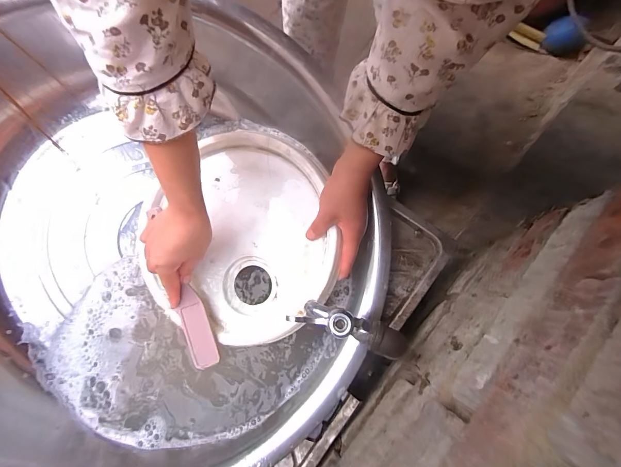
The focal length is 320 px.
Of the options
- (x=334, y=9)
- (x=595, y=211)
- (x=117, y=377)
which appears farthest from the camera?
(x=334, y=9)

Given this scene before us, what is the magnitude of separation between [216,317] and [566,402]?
401 millimetres

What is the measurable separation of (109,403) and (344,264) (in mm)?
364

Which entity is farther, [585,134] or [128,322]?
[585,134]

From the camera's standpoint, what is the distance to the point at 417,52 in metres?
0.299

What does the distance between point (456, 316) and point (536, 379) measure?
0.669 ft

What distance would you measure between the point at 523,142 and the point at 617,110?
31.6 centimetres

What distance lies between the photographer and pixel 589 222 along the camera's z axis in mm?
289

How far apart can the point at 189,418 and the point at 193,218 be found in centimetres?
26.9

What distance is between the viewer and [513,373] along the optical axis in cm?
22.5

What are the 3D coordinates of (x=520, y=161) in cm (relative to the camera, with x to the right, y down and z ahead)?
(62.2, -21.2, 95.8)

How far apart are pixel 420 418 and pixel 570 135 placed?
1130 millimetres

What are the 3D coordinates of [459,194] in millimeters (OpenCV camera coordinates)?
(460, -120, 995)

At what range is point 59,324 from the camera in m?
0.461

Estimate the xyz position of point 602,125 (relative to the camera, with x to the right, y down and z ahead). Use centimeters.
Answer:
(91.0, -33.6, 100.7)

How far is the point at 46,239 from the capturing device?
462 mm

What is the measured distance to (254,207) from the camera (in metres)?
0.470

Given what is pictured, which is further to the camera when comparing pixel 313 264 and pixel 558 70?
pixel 558 70

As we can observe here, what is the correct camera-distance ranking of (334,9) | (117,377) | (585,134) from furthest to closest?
(585,134) > (334,9) > (117,377)

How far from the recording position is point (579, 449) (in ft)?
0.495

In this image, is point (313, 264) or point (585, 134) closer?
point (313, 264)

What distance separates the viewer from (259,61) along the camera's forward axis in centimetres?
43.5

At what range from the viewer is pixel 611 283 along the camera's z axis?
205 millimetres
